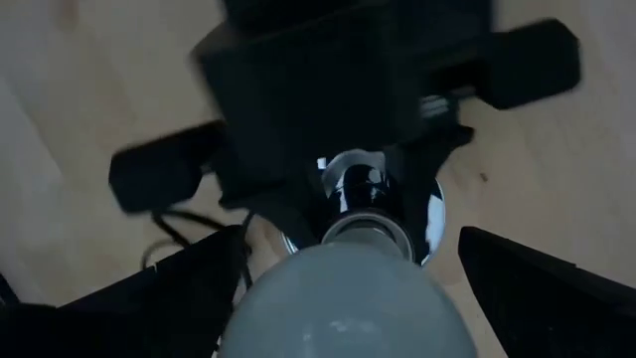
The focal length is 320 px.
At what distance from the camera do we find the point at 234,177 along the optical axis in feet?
0.410

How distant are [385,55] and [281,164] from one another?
3.7 cm

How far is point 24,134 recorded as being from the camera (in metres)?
0.254

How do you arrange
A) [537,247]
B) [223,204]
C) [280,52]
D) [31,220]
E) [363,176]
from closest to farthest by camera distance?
[280,52]
[223,204]
[363,176]
[537,247]
[31,220]

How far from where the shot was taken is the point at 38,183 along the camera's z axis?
0.262m

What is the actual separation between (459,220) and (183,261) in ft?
0.585

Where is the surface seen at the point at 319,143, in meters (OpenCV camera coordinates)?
(0.000, -0.010, 0.084)

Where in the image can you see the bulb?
[344,313]

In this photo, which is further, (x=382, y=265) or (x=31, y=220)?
(x=31, y=220)

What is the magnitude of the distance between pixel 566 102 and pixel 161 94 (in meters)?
0.253

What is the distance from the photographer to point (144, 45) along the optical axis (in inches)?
8.53

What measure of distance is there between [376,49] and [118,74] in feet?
0.730

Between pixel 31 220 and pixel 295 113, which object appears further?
pixel 31 220

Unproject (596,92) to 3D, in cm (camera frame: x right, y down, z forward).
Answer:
(15.3, -4.8, 17.6)

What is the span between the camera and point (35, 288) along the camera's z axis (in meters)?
0.291

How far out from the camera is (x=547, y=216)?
196 mm

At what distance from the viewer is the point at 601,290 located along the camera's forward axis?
0.062 meters

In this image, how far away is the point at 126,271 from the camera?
0.267 m
